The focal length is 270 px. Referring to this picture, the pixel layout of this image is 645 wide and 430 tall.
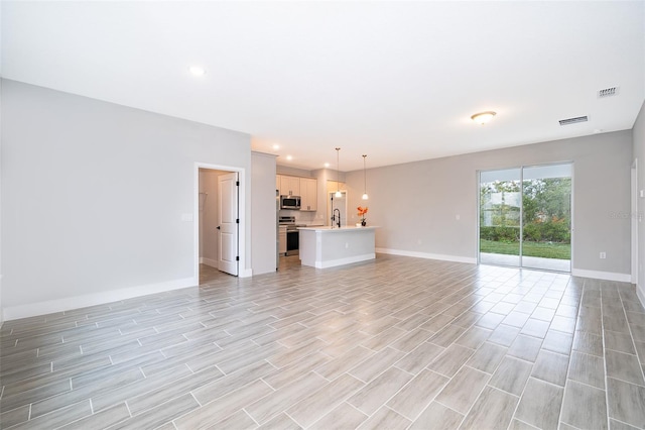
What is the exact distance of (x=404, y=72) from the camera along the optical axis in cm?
301

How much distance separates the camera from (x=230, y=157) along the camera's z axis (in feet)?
17.0

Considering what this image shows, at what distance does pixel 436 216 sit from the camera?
766 centimetres

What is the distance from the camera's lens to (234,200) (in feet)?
18.1

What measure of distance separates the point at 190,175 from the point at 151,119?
1001 mm

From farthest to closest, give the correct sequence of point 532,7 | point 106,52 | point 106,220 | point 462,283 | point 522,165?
point 522,165 > point 462,283 > point 106,220 > point 106,52 > point 532,7

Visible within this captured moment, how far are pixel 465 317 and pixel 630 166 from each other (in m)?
4.81

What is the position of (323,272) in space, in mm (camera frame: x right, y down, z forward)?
(11, 1264, 5988)

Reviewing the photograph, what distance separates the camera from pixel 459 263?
693 centimetres

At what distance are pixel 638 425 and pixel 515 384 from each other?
0.62m

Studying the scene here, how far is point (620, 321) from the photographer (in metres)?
3.24

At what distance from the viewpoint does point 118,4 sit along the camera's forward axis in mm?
2064

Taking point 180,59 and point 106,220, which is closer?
point 180,59

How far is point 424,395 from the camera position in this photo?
6.31 ft

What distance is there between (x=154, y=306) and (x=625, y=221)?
26.9 ft

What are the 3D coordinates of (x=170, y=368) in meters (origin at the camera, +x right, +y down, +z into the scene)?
(-1.27, 1.28, 2.25)

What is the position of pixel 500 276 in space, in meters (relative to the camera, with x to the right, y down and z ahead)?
(3.66, 1.25, 5.55)

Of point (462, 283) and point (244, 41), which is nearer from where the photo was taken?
point (244, 41)

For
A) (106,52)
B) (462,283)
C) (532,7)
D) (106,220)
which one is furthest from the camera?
(462,283)

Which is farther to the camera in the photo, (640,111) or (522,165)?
(522,165)

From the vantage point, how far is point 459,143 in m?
6.13

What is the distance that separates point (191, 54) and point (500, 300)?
199 inches

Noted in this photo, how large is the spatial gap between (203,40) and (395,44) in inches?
70.2
